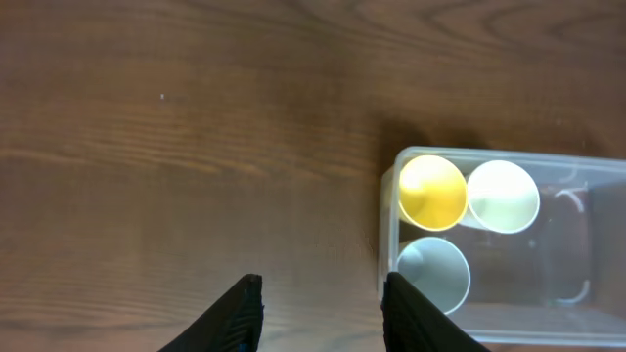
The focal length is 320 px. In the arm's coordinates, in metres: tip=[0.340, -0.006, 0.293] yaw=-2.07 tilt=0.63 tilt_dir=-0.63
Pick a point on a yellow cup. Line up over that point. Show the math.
Yellow cup: pixel (433, 185)
Spot straight below the gripper: (293, 250)
Gap right in the picture: about 0.156 m
Gap up in the picture: about 0.077 m
Picture right, in the arm's axes = (cos(yaw), sin(yaw)) = (cos(-2.07), sin(-2.07)) = (-0.479, -0.878)
Picture up, in the arm's axes = (-sin(yaw), cos(yaw)) = (0.878, -0.479)
Move = gap right * picture right + gap up * picture up = 0.156 * (-0.479, -0.878) + 0.077 * (0.878, -0.479) = (-0.007, -0.174) m
Goal = tip + move = (0.340, -0.006) + (-0.007, -0.174) = (0.333, -0.180) m
Length of the move = sqrt((-0.007)^2 + (-0.174)^2) = 0.174 m
Lined up to begin with (within 0.02 m)? 0.174 >= 0.02, so no
